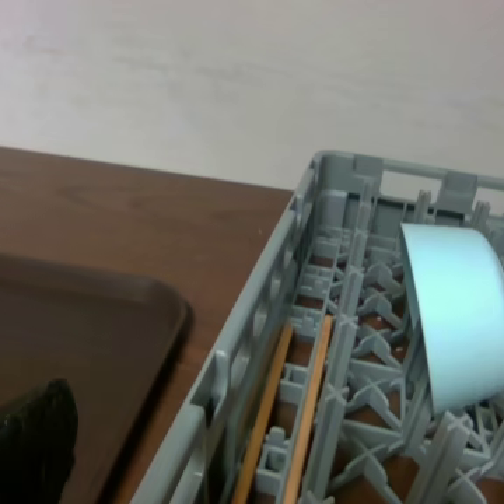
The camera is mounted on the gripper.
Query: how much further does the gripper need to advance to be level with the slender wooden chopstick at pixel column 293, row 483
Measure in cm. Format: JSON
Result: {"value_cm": 9.4}
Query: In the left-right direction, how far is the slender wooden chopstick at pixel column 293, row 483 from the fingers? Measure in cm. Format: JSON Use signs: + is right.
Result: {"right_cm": 0.3}
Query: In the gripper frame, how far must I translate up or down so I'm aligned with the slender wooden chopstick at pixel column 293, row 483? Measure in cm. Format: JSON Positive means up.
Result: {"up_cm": -14.0}
